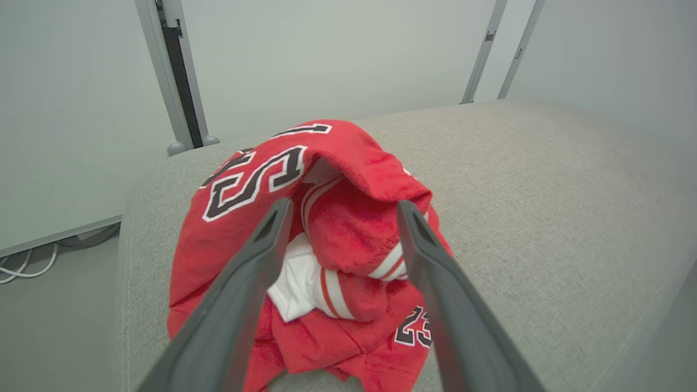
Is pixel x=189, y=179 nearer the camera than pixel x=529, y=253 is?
no
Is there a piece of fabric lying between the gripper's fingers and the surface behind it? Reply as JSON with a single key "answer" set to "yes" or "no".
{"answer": "yes"}
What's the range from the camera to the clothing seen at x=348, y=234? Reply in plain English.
Depth: 0.146 m.
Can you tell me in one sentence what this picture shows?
A crumpled red garment with black-and-white lettering lies on a grey fabric-covered surface in front of pale panels, with two dark gripper fingers reaching toward it.
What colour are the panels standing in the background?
Pale greyish white
